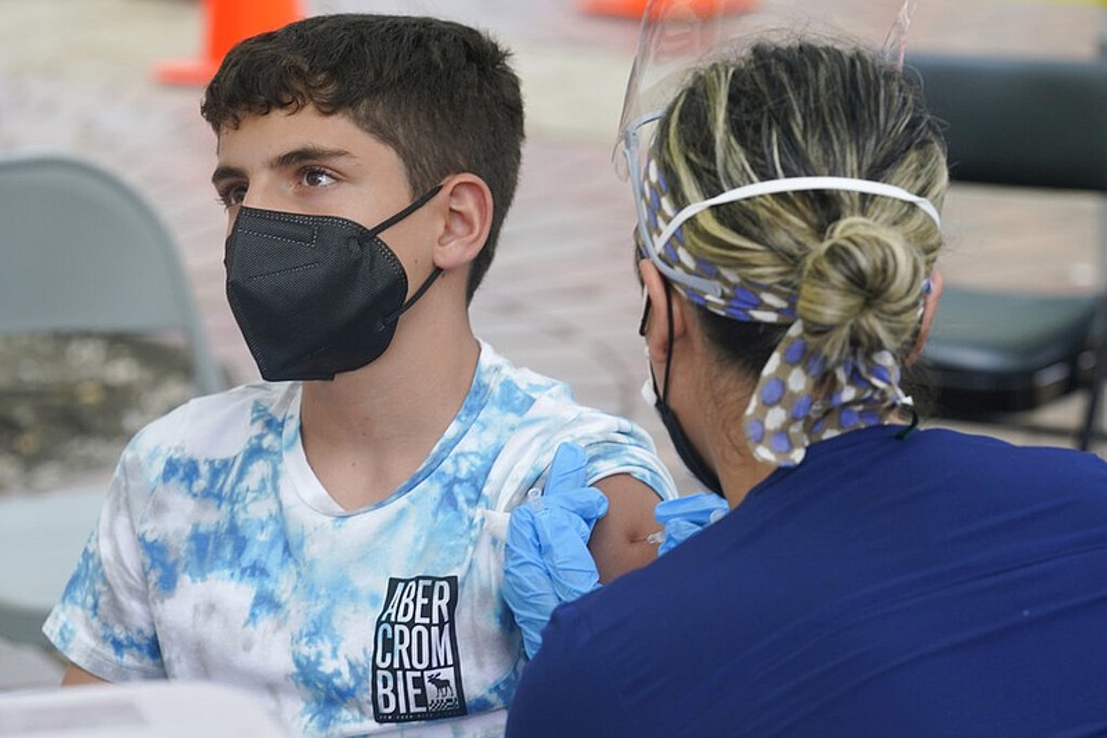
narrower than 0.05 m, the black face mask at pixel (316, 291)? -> no
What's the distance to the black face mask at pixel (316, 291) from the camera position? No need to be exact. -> 1.5 m from the camera.
